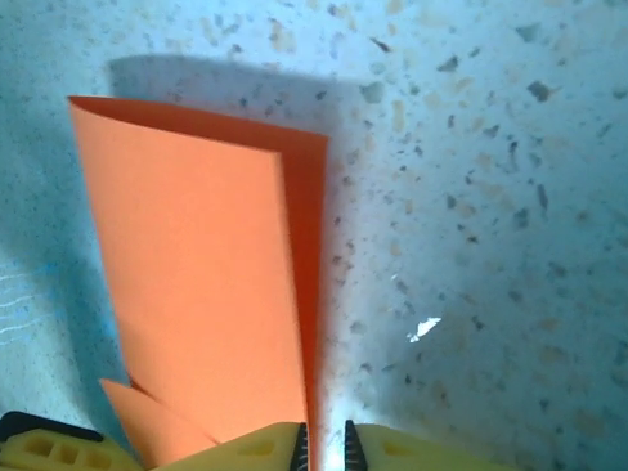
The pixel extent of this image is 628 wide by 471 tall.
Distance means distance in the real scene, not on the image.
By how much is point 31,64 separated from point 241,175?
0.511 ft

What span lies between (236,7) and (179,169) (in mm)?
35

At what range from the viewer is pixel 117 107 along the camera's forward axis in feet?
0.429

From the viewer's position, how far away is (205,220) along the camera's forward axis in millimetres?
110

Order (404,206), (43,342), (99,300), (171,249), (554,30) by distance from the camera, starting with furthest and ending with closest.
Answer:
1. (43,342)
2. (99,300)
3. (171,249)
4. (404,206)
5. (554,30)

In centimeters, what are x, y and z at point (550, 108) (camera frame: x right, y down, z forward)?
(3.0, -1.6, 6.4)

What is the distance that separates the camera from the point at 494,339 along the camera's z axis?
0.249 ft

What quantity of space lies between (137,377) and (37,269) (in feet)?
0.419

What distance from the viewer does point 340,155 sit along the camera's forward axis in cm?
9.2

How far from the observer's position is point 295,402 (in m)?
0.109

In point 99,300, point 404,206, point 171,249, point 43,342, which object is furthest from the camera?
point 43,342

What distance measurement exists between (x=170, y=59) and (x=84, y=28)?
0.053 meters

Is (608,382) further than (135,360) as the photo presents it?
No

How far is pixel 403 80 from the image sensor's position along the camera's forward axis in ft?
0.260

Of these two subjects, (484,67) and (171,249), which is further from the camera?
(171,249)

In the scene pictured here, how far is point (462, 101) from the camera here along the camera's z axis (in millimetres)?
73

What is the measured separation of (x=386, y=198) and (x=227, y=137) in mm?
36

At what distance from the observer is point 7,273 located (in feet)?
1.057

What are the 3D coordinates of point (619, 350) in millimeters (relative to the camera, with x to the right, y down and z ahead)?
(39, 15, 63)

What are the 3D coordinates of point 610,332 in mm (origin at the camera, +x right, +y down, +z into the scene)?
(38, 13, 63)

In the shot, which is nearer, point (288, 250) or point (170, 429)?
point (288, 250)

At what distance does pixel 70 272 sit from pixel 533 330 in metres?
0.208

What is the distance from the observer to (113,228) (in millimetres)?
145
